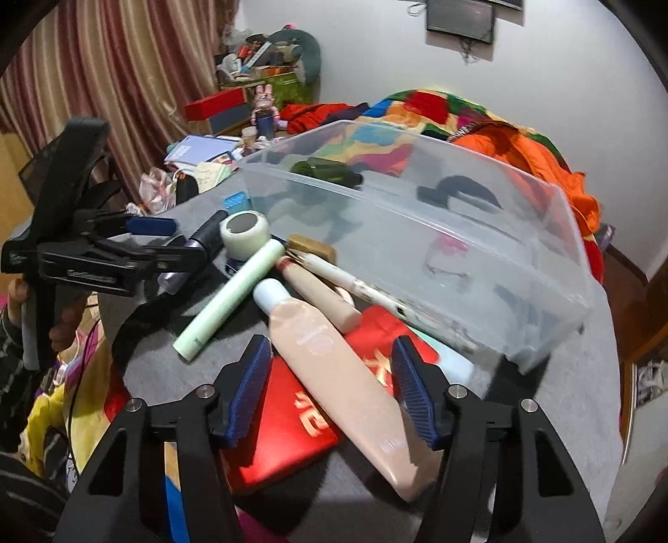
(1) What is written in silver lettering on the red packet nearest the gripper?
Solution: The lettering on that red packet is gold rather than silver, and it is only partly visible.
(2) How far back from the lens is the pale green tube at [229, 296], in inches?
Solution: 6.2
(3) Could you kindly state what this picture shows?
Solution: The picture shows a gripper's view of a cluttered grey work surface in a room, holding a transparent plastic bin and various small household items.
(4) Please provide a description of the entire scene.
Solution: A clear plastic container and an assortment of tubes, red packets and other small items rest on a grey surface, with black gripper jaws bearing blue pads in the foreground. Another black gripper device is held at the left. Behind the surface are a striped curtain, a pile of colourful fabric and a cluttered area against a pale wall.
